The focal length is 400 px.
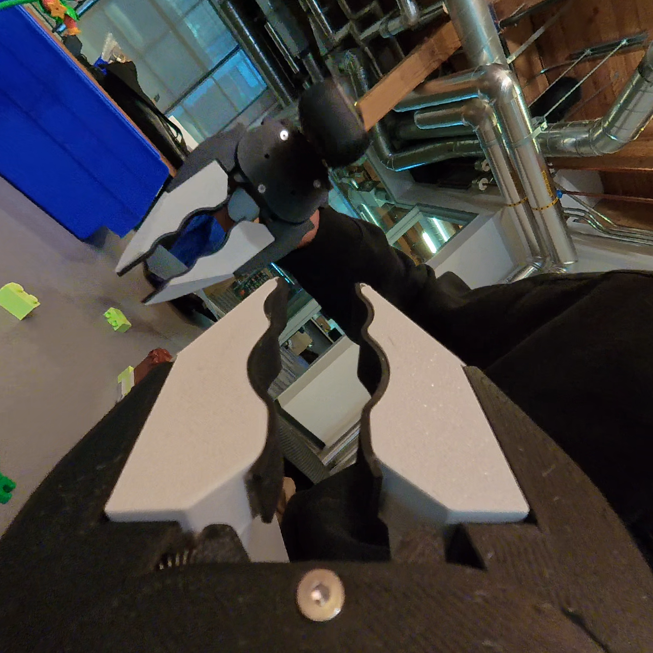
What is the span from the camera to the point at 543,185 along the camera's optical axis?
2.672 metres

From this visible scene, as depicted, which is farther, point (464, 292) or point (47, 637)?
point (464, 292)

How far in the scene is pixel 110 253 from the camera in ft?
1.324

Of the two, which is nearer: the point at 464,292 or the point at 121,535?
the point at 121,535

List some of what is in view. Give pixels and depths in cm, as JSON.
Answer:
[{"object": "blue bin", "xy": [59, 138], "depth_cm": 31.6}]

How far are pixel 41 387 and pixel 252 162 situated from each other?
0.620 feet

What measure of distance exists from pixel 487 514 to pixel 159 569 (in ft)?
0.165

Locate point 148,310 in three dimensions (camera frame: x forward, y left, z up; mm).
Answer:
(371, 166, 16)

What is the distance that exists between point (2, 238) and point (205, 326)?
264 mm

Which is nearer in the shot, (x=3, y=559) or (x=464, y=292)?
(x=3, y=559)

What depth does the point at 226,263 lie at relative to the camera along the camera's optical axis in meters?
0.283

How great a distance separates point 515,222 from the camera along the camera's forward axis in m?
3.114

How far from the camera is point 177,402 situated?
8.4cm

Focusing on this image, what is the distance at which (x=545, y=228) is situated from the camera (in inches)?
114.26

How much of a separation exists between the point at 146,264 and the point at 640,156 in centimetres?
323.8

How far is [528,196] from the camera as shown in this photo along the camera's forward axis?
2796mm

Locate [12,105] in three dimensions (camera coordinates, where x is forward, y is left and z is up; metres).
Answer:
(0.298, 0.237, 0.167)

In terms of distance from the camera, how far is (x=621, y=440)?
10.27 inches
